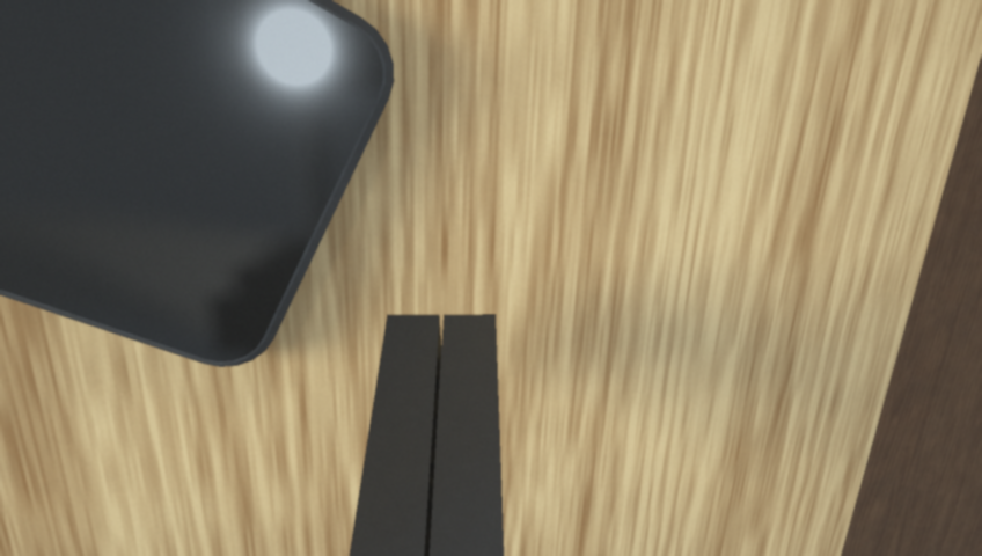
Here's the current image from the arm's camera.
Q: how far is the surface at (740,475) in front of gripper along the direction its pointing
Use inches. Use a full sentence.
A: In the gripper's forward direction, the gap from the tips to the surface at (740,475) measures 0.5 in.
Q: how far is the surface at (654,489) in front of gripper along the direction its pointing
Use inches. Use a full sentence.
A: In the gripper's forward direction, the gap from the tips to the surface at (654,489) measures 0.4 in.
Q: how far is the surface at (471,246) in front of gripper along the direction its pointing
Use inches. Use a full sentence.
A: In the gripper's forward direction, the gap from the tips to the surface at (471,246) measures 1.0 in.
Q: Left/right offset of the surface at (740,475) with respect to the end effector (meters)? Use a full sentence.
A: The side-to-side move that centers the gripper on the surface at (740,475) is 0.075 m right.
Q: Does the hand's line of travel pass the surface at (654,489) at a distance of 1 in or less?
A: No.
